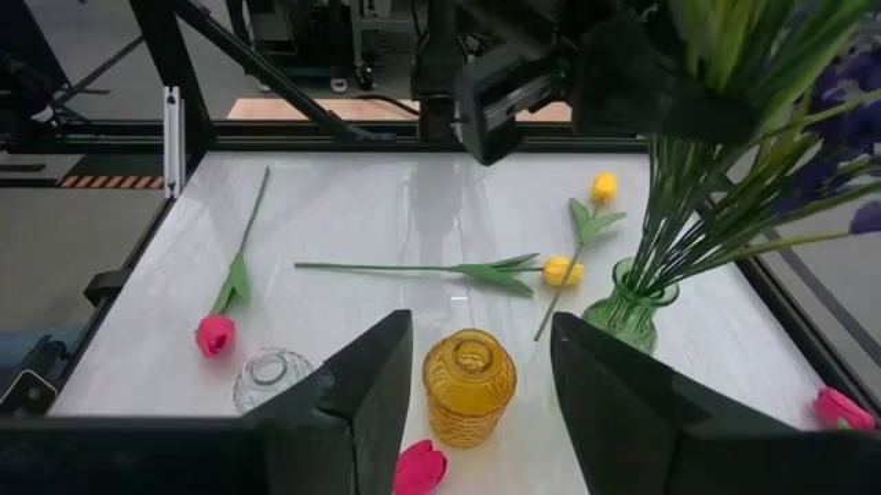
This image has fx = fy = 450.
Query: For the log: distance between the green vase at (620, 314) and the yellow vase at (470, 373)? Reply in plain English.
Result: Roughly 4.6 inches.
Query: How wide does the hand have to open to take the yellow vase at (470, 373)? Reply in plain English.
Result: The yellow vase at (470, 373): about 2.6 inches.
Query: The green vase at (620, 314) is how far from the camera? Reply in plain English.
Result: 12.8 inches, roughly.
